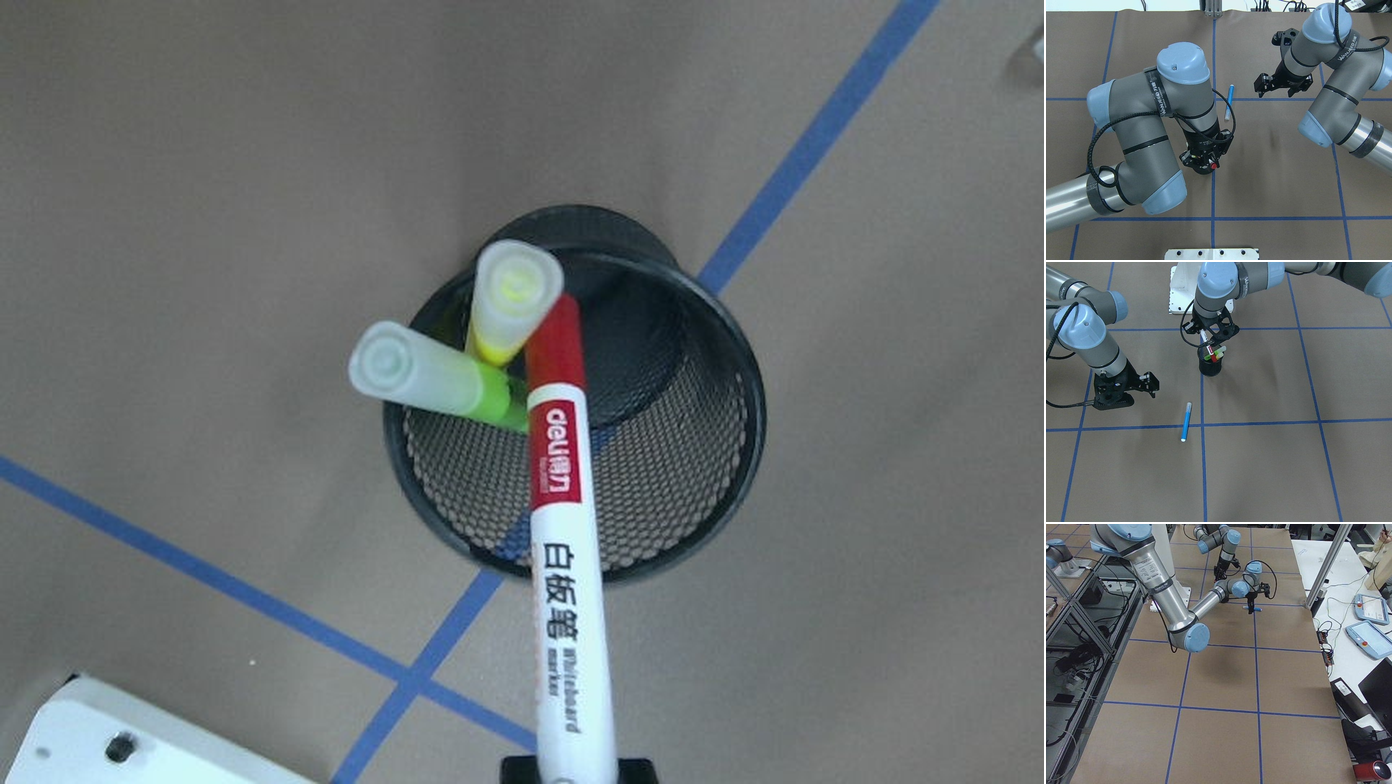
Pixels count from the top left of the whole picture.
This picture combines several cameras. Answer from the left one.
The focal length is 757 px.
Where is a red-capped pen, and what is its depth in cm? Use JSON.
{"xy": [558, 629], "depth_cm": 14.9}
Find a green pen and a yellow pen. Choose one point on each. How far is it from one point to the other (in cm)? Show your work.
Green pen: pixel (430, 373), depth ≈ 15.7 cm
Yellow pen: pixel (504, 304), depth ≈ 15.5 cm
Difference across the image ≈ 2.1 cm
Depth difference = 15.7 - 15.5 = 0.2 cm
Total distance = √(difference across the image² + depth difference²) = √(2.1² + 0.2²) = 2.1 cm
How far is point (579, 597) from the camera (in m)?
0.153
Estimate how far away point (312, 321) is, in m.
0.272
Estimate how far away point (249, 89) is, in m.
0.245
